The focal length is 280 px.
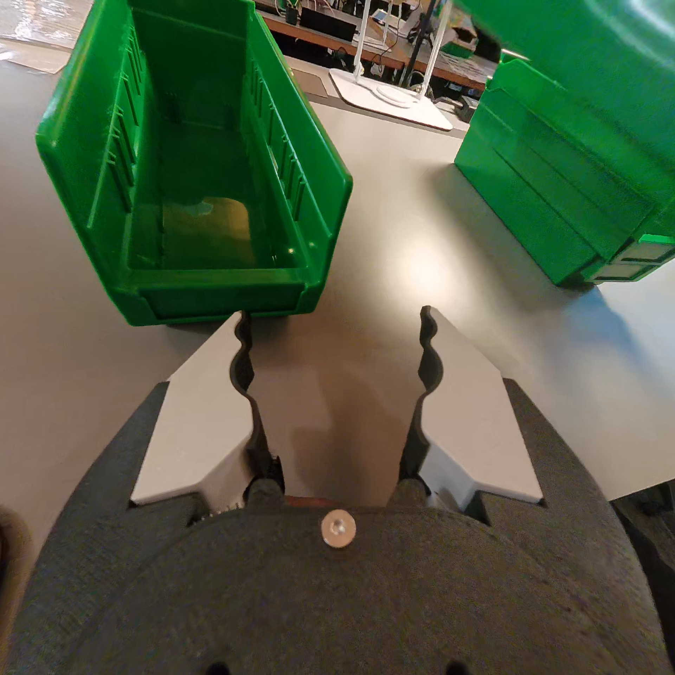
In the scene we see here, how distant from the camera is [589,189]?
0.281 metres

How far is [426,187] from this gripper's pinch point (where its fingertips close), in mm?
311

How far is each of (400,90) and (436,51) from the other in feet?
0.267

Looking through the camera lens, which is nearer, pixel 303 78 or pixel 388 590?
pixel 388 590

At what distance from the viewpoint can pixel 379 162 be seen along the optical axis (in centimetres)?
38.0

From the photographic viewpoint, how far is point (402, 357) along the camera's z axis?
0.209 m

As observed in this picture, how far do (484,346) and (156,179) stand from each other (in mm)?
294

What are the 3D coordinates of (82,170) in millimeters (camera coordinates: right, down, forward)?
(-95, -62, 105)

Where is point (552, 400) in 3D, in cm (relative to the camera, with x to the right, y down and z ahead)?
(17.0, 5.0, 22.4)

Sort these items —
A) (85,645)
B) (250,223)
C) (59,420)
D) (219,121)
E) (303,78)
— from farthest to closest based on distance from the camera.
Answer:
(303,78) > (219,121) > (250,223) > (59,420) > (85,645)

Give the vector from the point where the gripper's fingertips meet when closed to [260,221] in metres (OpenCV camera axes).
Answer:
(-0.068, -0.086, 0.096)

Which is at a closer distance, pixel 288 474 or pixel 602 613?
pixel 602 613

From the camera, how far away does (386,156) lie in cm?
39.7

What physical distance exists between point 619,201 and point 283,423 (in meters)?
0.351

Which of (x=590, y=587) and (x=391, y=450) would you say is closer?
(x=590, y=587)

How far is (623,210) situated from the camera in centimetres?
25.7

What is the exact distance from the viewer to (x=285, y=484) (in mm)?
144

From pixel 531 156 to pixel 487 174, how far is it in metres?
0.066

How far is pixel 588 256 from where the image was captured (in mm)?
288

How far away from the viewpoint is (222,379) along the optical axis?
88mm

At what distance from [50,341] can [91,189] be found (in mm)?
92

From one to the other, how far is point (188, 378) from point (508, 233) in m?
0.412

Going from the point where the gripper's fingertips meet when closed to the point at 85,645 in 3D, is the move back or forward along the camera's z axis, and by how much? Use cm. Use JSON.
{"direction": "back", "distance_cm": 11.4}

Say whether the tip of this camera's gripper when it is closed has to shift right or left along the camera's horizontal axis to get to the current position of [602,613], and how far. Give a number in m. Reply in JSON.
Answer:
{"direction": "right", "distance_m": 0.041}

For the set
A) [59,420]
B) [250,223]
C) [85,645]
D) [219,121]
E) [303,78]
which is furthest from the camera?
[303,78]

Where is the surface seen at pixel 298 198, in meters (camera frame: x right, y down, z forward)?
(-0.023, -0.082, 0.167)

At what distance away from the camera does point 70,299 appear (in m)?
0.167
